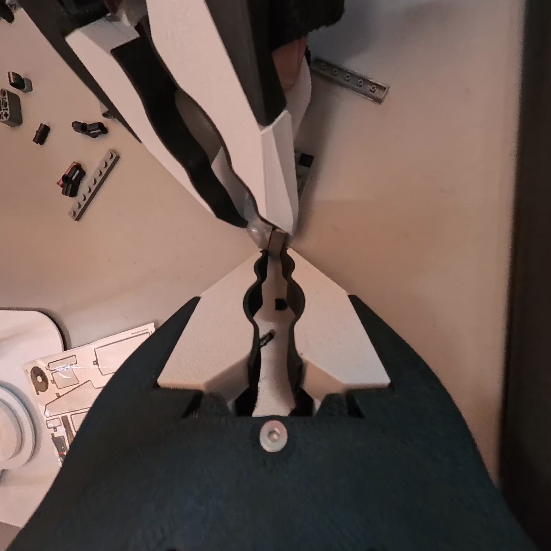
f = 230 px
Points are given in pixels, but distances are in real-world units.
Point (209, 250) and point (286, 392) sit about 11.5 cm from each other.
The scene depth at point (389, 147) is 13.5 cm.
The distance between the lens and point (286, 392) is 16.5 cm.
In camera coordinates, point (209, 250) has a depth of 16.6 cm.
The distance from the camera to point (114, 533) is 3.8 cm.
The range from the camera to point (40, 351) is 20.7 cm.
The depth of point (489, 414) is 13.8 cm.
